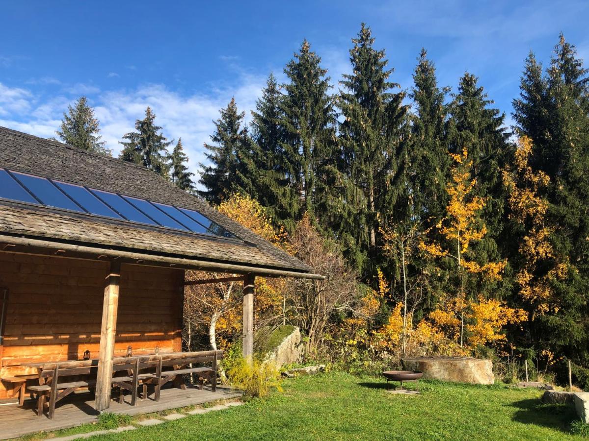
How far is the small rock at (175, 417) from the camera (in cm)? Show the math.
Opposite edges: (164, 418), (185, 415)
True size ≈ 37.9 cm
Size in the image = sqrt((185 - 164)^2 + (418 - 415)^2) = 21 px
Focal length ≈ 420 px
Depth = focal length * true size / size in the image = 420 * 37.9 / 21 = 758.0 cm
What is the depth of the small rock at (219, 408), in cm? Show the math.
Opposite edges: (207, 410), (228, 406)
True size ≈ 39.7 cm
Size in the image = sqrt((228 - 207)^2 + (410 - 406)^2) = 21 px
Depth = focal length * true size / size in the image = 420 * 39.7 / 21 = 794.0 cm
